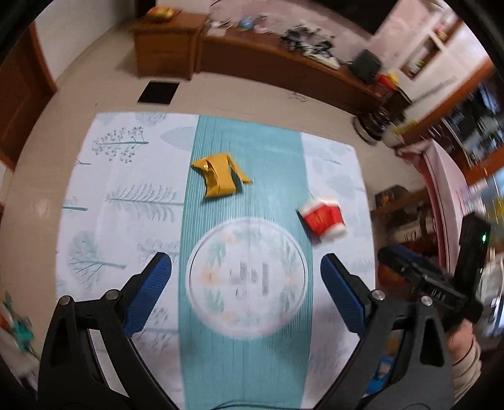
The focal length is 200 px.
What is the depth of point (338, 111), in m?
1.788
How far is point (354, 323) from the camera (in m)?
0.071
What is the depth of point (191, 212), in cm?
31.9
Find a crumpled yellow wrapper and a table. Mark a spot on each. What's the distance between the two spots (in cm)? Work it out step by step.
Crumpled yellow wrapper: pixel (219, 178), depth ~ 32.6 cm
Table: pixel (104, 189), depth ~ 28.3 cm
Offset across the image ~ 21.4 cm
Depth offset = 32.6 - 28.3 = 4.3 cm
Total distance = sqrt(offset across the image**2 + depth offset**2) = sqrt(21.4**2 + 4.3**2) = 21.8 cm
